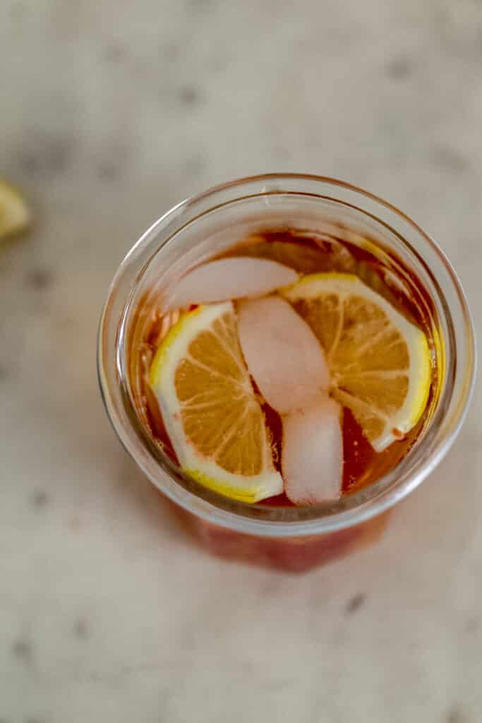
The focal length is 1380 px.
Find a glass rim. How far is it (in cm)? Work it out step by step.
Pixel: (262, 512)
Endpoints: (202, 193), (320, 532)
Span in the image = √((320 − 202)² + (532 − 193)²) = 359 px
Actual span ≈ 7.9 cm
Depth = focal length × actual span / span in the image = 1380 × 7.9 / 359 = 30.4 cm
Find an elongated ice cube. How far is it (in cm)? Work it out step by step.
Pixel: (230, 281)
Endpoints: (166, 299), (295, 271)
Span in the image = √((295 − 166)² + (299 − 271)²) = 132 px
Actual span ≈ 3.1 cm
Depth = focal length × actual span / span in the image = 1380 × 3.1 / 132 = 32.4 cm
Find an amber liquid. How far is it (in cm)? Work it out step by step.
Pixel: (306, 262)
Endpoints: (130, 372), (434, 320)
Span in the image = √((434 − 130)² + (372 − 320)²) = 308 px
Actual span ≈ 7.4 cm
Depth = focal length × actual span / span in the image = 1380 × 7.4 / 308 = 33.2 cm
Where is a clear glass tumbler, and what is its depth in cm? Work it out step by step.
Pixel: (219, 234)
Endpoints: (260, 176), (303, 570)
Span in the image = √((303 − 260)² + (570 − 176)²) = 396 px
Actual span ≈ 9.4 cm
Depth = focal length × actual span / span in the image = 1380 × 9.4 / 396 = 32.8 cm
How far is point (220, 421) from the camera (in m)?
0.317
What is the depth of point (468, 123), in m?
0.362
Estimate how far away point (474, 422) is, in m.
0.349
